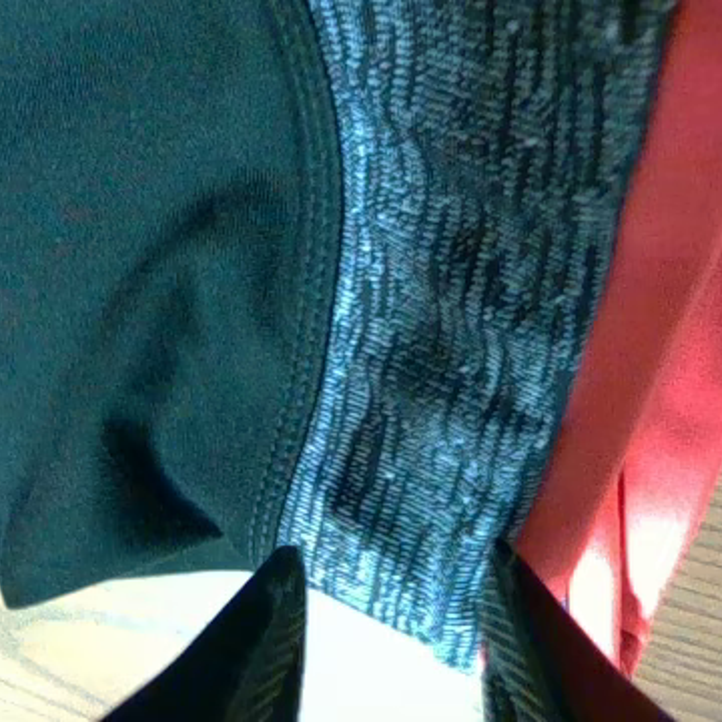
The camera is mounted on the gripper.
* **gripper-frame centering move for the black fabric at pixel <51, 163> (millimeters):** 65 to the left / 54 up
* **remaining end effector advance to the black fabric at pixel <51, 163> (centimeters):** 5.4
